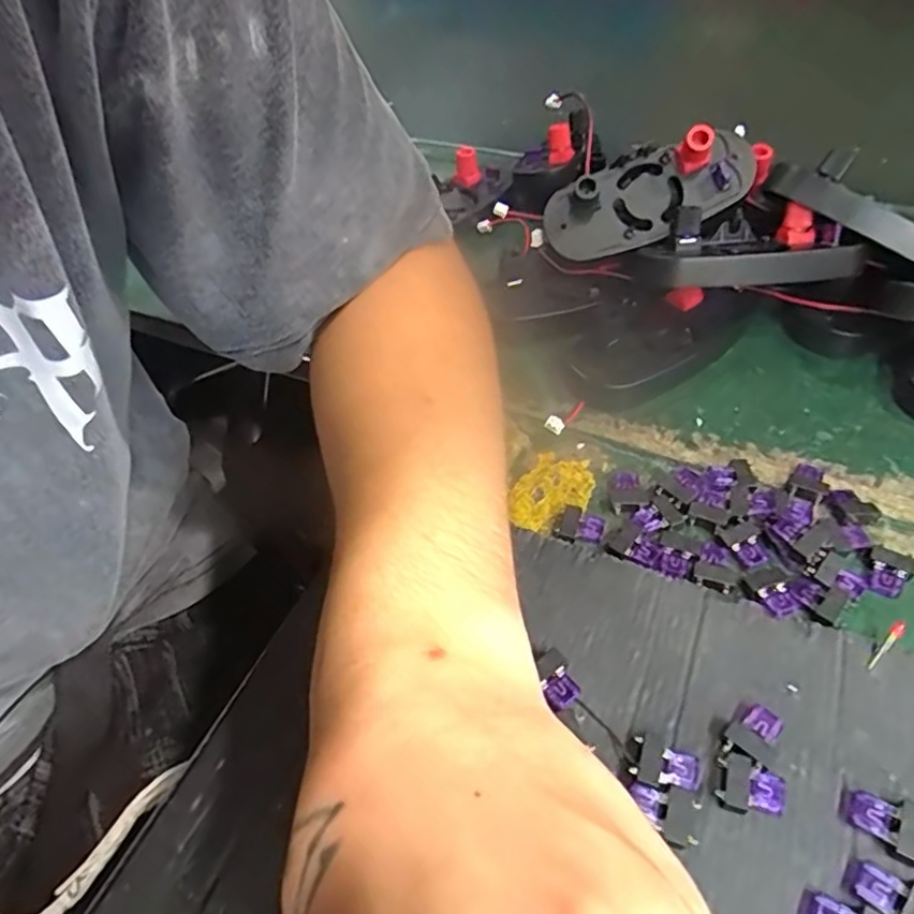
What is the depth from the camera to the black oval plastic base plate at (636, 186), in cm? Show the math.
Opposite edges: (543, 240), (755, 160)
Real span parallel to the image plane ≈ 12.3 cm
Apparent span = sqrt((755 - 543)^2 + (240 - 160)^2) = 227 px
Focal length ≈ 650 px
Depth = focal length * real span / apparent span = 650 * 12.3 / 227 = 35.2 cm
